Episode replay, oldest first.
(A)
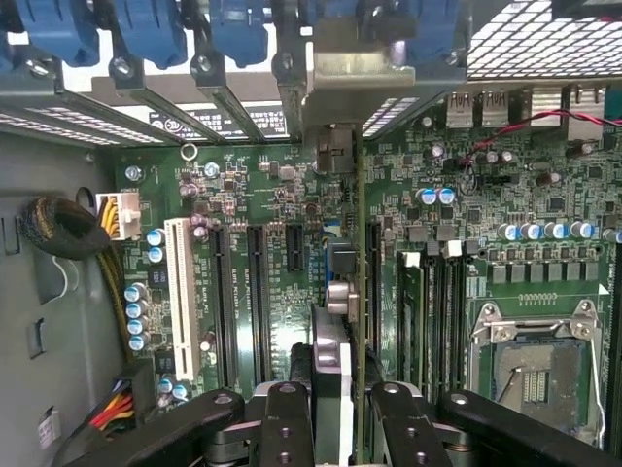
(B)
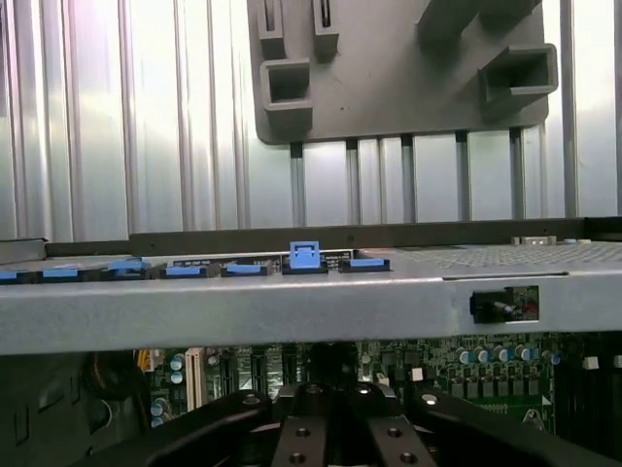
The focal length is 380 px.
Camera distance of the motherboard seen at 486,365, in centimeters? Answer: 25.6
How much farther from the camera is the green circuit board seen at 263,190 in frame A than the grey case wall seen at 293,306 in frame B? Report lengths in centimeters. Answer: 9.9
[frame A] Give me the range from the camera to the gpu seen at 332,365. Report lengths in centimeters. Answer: 11.7
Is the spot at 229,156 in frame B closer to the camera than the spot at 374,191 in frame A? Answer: no
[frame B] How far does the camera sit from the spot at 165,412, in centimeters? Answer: 25.2
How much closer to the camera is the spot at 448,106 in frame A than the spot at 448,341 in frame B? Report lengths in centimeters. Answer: 7.0
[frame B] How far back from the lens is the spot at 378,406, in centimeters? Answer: 9.8
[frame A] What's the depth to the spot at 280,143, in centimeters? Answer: 20.3
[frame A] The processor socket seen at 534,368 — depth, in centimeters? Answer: 21.7
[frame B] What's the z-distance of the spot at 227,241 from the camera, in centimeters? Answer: 25.8
